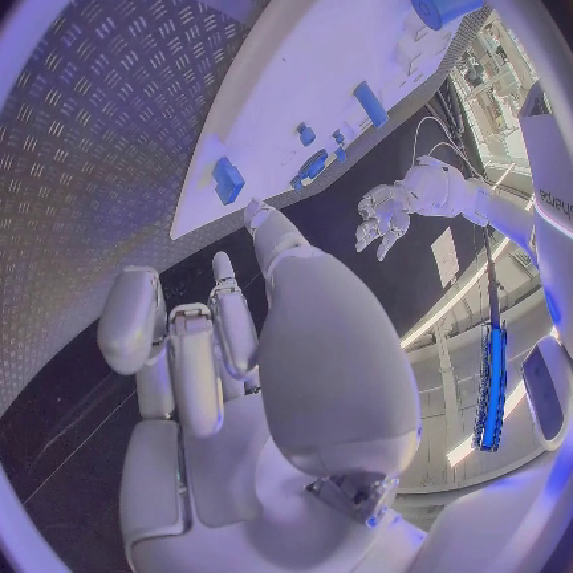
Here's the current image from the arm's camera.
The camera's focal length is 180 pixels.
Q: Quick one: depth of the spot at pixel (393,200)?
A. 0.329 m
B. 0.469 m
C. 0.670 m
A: A
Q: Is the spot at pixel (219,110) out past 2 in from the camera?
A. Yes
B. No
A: A
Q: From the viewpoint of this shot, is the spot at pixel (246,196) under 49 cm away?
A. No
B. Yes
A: B
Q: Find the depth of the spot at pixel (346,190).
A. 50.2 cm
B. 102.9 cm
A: B
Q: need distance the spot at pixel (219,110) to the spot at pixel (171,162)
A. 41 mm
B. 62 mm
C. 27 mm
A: A
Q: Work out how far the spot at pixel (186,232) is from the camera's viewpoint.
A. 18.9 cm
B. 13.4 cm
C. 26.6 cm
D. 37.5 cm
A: A
